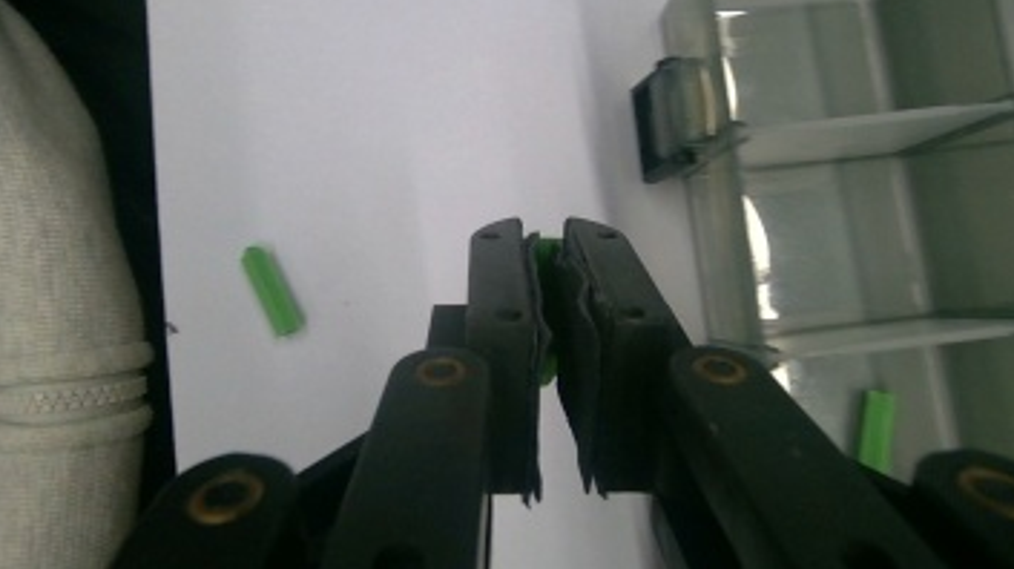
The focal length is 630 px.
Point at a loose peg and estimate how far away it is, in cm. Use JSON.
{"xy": [271, 288], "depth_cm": 16.6}
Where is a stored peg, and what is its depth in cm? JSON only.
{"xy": [877, 429], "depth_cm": 16.4}
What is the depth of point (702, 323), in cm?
17.0
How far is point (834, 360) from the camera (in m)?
0.170
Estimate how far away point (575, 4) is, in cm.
18.2
